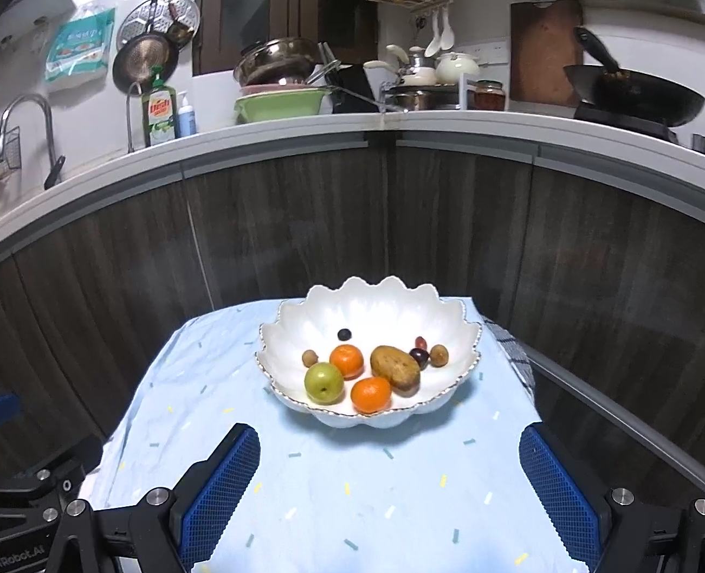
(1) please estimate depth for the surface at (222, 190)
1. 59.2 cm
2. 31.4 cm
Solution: 1. 59.2 cm
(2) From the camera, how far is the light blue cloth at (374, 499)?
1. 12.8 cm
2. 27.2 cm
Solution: 2. 27.2 cm
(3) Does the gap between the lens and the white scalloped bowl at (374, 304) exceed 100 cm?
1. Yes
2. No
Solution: 2. No
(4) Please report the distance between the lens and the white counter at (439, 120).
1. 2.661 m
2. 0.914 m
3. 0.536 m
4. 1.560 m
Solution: 3. 0.536 m
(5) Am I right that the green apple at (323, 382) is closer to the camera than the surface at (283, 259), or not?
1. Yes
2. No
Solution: 1. Yes
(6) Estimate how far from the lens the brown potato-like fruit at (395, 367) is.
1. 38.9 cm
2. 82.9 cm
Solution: 1. 38.9 cm
